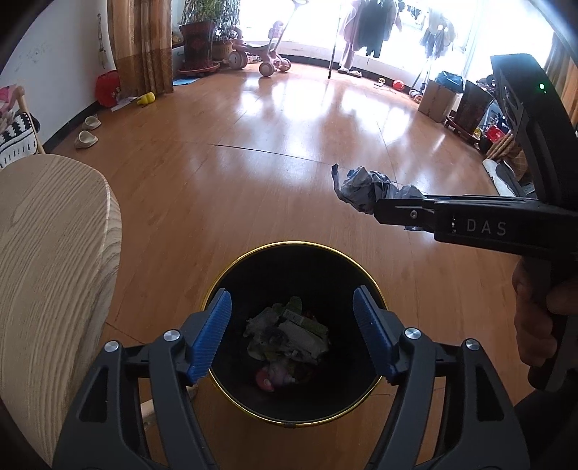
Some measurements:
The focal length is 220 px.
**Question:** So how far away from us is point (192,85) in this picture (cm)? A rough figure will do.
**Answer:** 144 centimetres.

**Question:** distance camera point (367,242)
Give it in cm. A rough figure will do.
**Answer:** 65 centimetres.

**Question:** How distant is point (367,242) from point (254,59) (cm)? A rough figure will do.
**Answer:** 254 centimetres.

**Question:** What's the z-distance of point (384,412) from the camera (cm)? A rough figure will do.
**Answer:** 36 centimetres.

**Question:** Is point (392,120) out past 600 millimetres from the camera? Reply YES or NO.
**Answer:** YES.

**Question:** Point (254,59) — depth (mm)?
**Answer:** 1967 millimetres.

